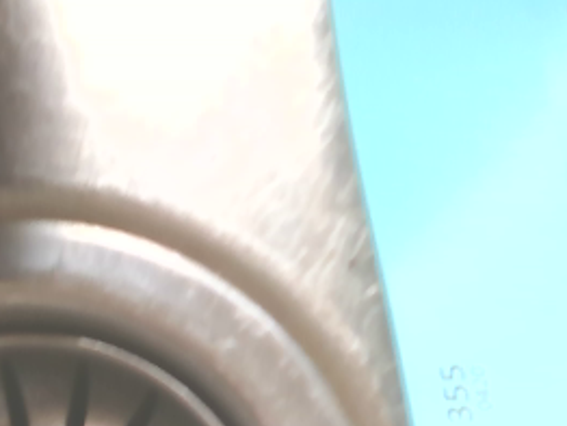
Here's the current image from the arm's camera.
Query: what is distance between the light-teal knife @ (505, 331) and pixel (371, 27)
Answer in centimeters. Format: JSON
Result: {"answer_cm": 4.9}
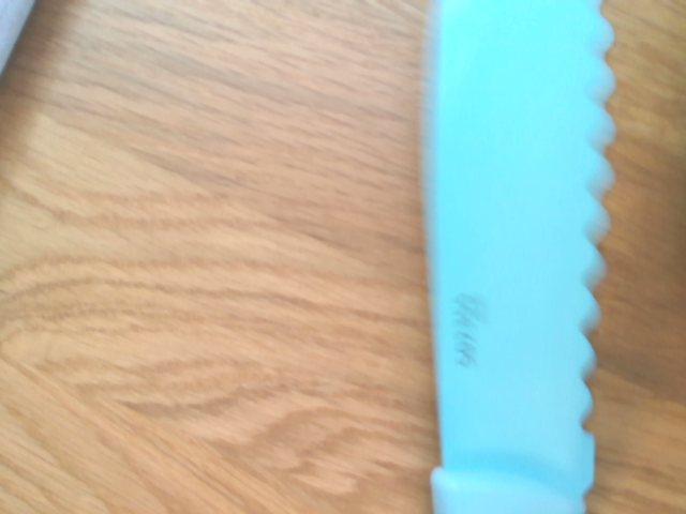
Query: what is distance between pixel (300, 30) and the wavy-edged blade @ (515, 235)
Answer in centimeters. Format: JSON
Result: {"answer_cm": 6.1}
